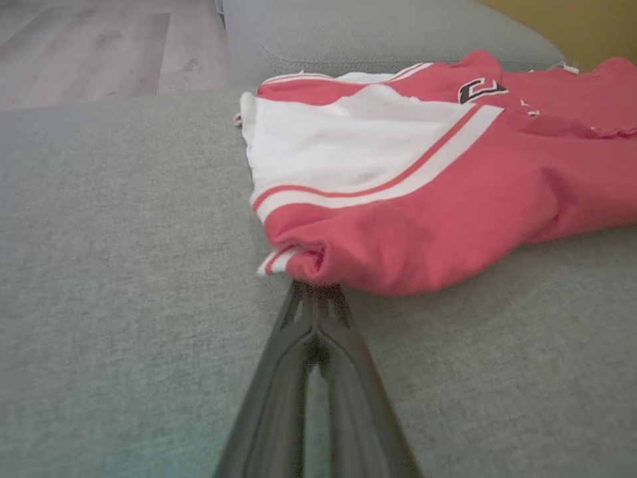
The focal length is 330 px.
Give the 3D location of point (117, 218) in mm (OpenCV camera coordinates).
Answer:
(-92, -10, 147)

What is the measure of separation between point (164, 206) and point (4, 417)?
96mm

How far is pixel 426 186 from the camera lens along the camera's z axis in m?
0.145

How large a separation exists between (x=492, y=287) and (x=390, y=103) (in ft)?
0.420

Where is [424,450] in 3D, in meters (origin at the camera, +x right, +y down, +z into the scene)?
(0.031, 0.062, 0.091)

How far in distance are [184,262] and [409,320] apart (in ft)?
0.299

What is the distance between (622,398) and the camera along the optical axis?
104 mm

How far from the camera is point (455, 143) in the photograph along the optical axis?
6.42 inches

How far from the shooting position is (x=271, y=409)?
0.059 m

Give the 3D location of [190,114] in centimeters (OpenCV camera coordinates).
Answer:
(-8.9, -8.6, 22.6)

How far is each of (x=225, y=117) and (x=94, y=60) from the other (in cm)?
147.2

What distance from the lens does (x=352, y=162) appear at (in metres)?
0.162

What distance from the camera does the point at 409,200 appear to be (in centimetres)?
13.9

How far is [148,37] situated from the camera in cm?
146.2

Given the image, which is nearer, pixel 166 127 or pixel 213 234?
pixel 213 234

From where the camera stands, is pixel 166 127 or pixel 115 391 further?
pixel 166 127

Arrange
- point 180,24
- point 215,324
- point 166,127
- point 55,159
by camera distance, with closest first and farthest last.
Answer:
point 215,324 < point 55,159 < point 166,127 < point 180,24

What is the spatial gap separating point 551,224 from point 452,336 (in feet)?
0.219

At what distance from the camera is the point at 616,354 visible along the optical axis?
114mm

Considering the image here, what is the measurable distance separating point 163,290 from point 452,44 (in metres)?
0.544

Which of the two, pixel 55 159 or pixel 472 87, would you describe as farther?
pixel 472 87

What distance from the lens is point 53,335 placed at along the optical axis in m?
0.107

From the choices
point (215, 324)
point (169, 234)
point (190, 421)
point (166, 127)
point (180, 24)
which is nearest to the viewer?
point (190, 421)
